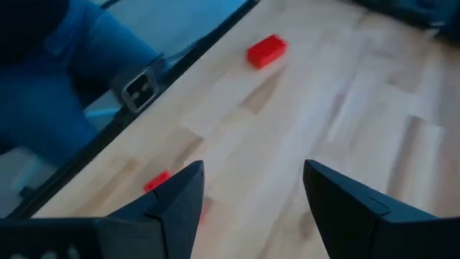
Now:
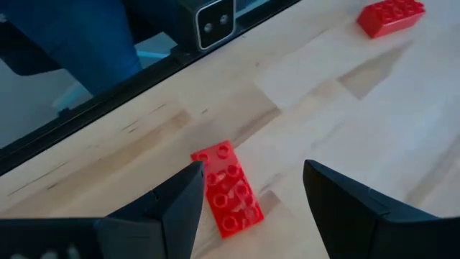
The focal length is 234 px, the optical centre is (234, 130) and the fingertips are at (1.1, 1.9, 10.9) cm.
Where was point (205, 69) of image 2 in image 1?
[142, 124]
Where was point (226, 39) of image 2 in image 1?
[152, 98]
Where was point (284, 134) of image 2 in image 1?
[208, 153]
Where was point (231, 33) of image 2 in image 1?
[155, 93]
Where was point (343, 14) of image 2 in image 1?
[235, 58]
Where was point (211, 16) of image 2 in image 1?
[135, 88]
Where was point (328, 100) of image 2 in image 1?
[234, 121]
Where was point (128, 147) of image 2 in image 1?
[95, 196]
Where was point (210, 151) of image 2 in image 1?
[154, 181]
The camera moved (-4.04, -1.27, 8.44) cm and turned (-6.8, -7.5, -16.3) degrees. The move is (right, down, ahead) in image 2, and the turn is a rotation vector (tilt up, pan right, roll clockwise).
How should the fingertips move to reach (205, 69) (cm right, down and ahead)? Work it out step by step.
In image 1: (142, 124)
Lens distortion: small
Corrected for the turn = (142, 124) rotated by (6.8, 7.5, 16.3) degrees = (183, 76)
Shift in x = 183 − 205 = -22 px
Pixels from centre = 183 − 234 = -51 px
Depth = (focal length × move right − pixels from centre × move ahead) / shift = (234 × (-4.04) − (-51) × 8.44) / (-22) = (-945.36 − (-430.44)) / (-22) = -514.92 / (-22) = 23.4 cm
Right of the camera = (x − centre x) × depth / focal length = (205 − 234) × 23.4 / 234 = -2.9 cm
Down from the camera = (y − centre y) × depth / focal length = (69 − 130) × 23.4 / 234 = -6.1 cm
Offset = (right, down, depth) − fingertips = (-2.9, -6.1, 23.4) − (1.1, 1.9, 10.9) = (-4.0, -8.0, 12.5) cm
Between the fingers? no
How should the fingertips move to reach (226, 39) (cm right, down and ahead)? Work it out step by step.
In image 1: (152, 98)
Lens distortion: small
Corrected for the turn = (152, 98) rotated by (6.8, 7.5, 16.3) degrees = (199, 53)
Shift in x = 199 − 226 = -27 px
Pixels from centre = 199 − 234 = -35 px
Depth = (focal length × move right − pixels from centre × move ahead) / shift = (234 × (-4.04) − (-35) × 8.44) / (-27) = (-945.36 − (-295.4)) / (-27) = -649.96 / (-27) = 24.1 cm
Right of the camera = (x − centre x) × depth / focal length = (226 − 234) × 24.1 / 234 = -0.8 cm
Down from the camera = (y − centre y) × depth / focal length = (39 − 130) × 24.1 / 234 = -9.4 cm
Offset = (right, down, depth) − fingertips = (-0.8, -9.4, 24.1) − (1.1, 1.9, 10.9) = (-1.9, -11.3, 13.2) cm
Between the fingers? no
